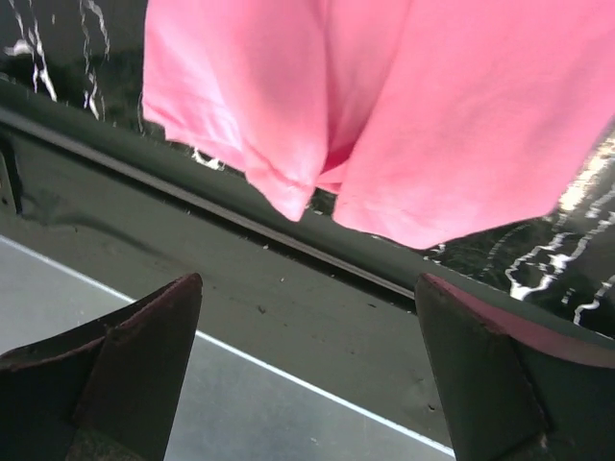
Q: what depth is the spot at column 452, row 173 at
Give it in mm. Number only.
A: 184
Q: How far is it from the spot at column 327, row 346 over to the spot at column 452, row 173 (mm)? Number only.
A: 172
Q: Give me the depth of the spot at column 327, row 346. Give it in mm. Number only.
A: 296
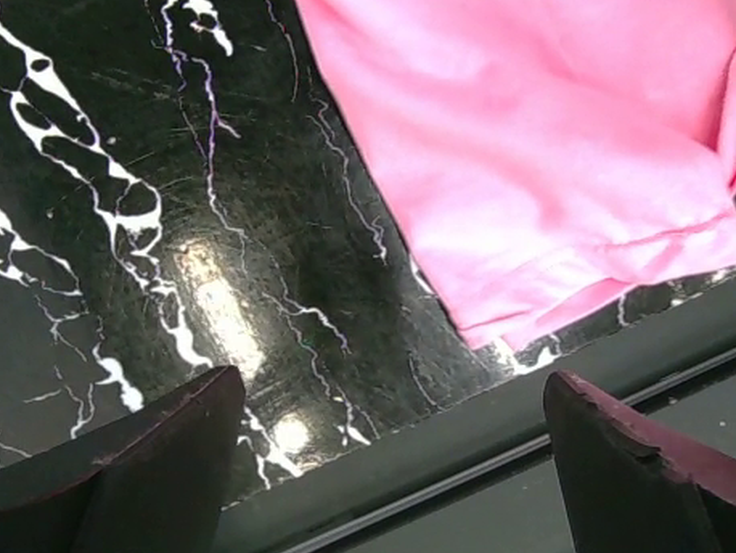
Q: what depth is the spot at column 582, row 213 at
Give it in mm. Number only.
A: 238
Q: How far is it from the spot at column 458, row 513 over to the spot at column 206, row 319 (mm)? Number only.
A: 146
Q: Give me the depth of the spot at column 460, row 309. Give it in mm. Number only.
A: 259
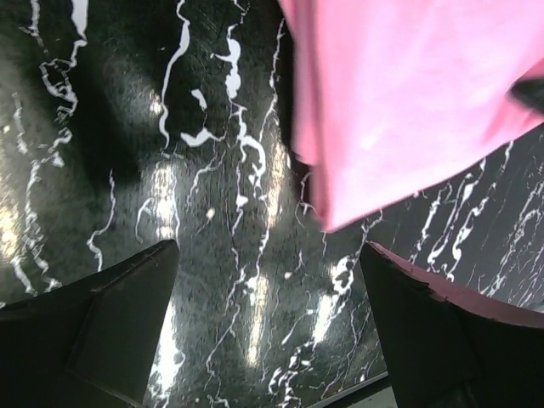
Q: what depth is the spot at column 423, row 218 at
Give it in mm. Number only.
A: 316
Q: How far is it from the spot at column 62, row 223 over to the spot at column 376, row 123 (mm)? Number only.
A: 187
Q: Give me the depth of the spot at column 359, row 311. Give it in mm. Number only.
A: 336
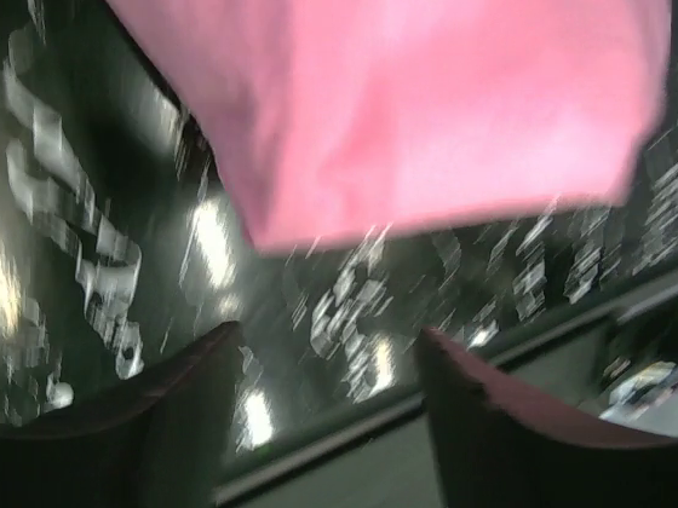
Q: what depth is the spot at column 458, row 289 at
Give it in mm. Number only.
A: 336
Q: How far is it from the spot at column 576, row 47 over to the spot at column 7, row 264 (mm)? Number only.
A: 265
Q: Give me the depth of the spot at column 292, row 427. Give it in mm. Number only.
A: 303
